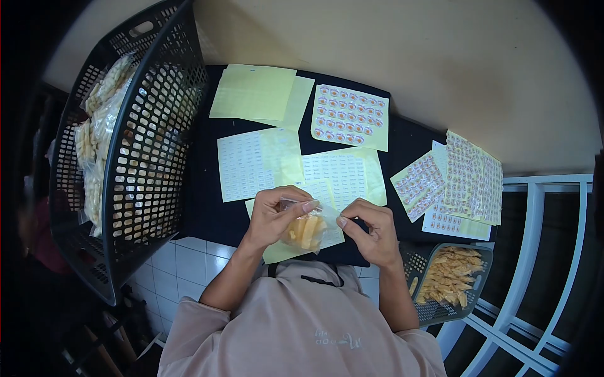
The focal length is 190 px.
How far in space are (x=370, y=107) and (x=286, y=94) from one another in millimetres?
228

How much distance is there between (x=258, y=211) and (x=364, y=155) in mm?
319

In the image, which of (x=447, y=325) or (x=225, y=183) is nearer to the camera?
(x=225, y=183)

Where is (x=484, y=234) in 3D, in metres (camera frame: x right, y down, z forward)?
(0.790, 0.168, 0.616)

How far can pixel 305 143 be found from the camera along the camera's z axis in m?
0.461

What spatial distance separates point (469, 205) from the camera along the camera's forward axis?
584 millimetres

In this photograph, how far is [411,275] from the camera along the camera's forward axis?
71.0cm

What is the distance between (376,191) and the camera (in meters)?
0.478

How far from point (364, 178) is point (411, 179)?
0.206 meters

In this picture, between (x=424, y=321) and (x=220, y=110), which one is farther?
(x=424, y=321)

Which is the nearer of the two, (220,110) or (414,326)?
(414,326)

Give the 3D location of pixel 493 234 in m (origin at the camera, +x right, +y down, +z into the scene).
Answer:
(0.866, 0.174, 0.609)

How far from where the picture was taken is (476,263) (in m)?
0.745

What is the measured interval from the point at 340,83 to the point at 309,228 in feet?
1.333

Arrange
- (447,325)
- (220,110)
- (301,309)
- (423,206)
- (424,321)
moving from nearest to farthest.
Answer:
(301,309) → (220,110) → (423,206) → (424,321) → (447,325)

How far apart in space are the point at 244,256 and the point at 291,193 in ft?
0.426

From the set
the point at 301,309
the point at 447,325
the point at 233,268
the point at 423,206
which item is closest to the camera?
the point at 301,309

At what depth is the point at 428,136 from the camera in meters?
0.577

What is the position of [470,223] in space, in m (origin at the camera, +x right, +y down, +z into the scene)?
(0.660, 0.105, 0.607)

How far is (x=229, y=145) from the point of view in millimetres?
445

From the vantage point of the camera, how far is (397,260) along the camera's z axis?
27.0 centimetres

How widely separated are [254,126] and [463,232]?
32.84 inches

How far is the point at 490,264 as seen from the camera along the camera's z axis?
67.4 cm
